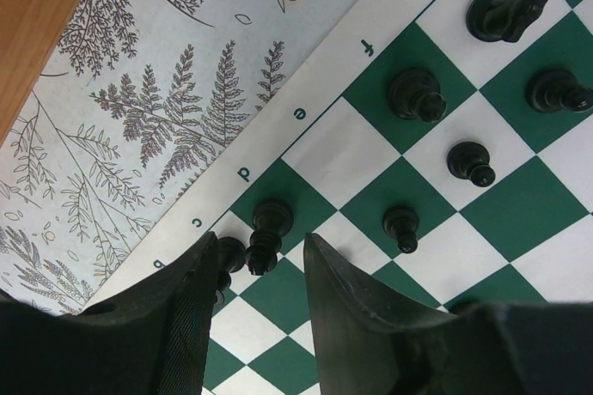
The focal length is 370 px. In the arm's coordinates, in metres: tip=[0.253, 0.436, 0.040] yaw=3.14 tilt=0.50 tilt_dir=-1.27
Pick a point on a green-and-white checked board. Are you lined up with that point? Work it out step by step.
Green-and-white checked board: at (522, 238)
Where the gripper would land: (261, 238)
Offset right in the image ≈ 0.112 m
Offset up in the image ≈ -0.008 m
Image right, in the arm's axes = (cos(yaw), sin(yaw)) = (cos(3.14), sin(3.14)) = (-1.000, 0.002)
Image up, in the arm's axes = (-sin(yaw), cos(yaw)) = (-0.002, -1.000)
Move = offset right × image right + offset up × image up = 0.112 × (-1.000, 0.002) + (-0.008) × (-0.002, -1.000) = (-0.112, 0.008) m
Goal = tip + move = (0.253, 0.436) + (-0.112, 0.008) = (0.141, 0.444) m
Length of the move = √((-0.112)² + 0.008²) = 0.112 m
Lined up (within 0.02 m)? 0.112 ≥ 0.02, so no
